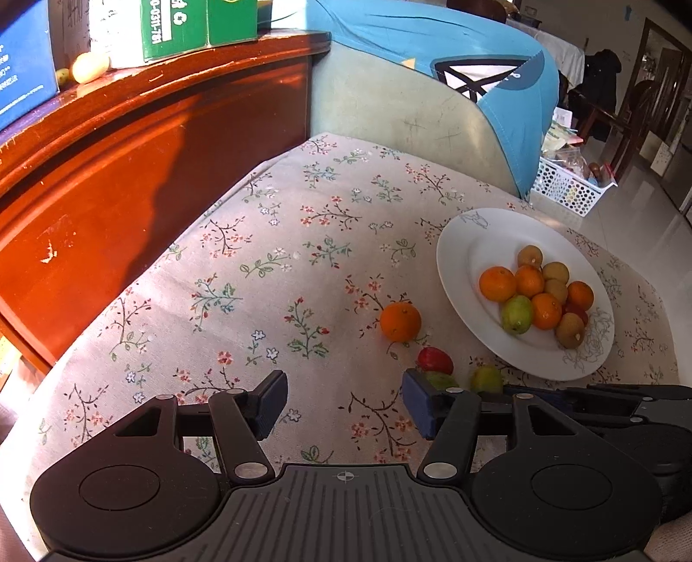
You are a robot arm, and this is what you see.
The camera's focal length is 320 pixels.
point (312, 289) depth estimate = 26.3cm
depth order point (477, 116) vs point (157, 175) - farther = point (477, 116)
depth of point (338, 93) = 38.7cm
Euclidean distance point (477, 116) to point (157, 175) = 35.9cm
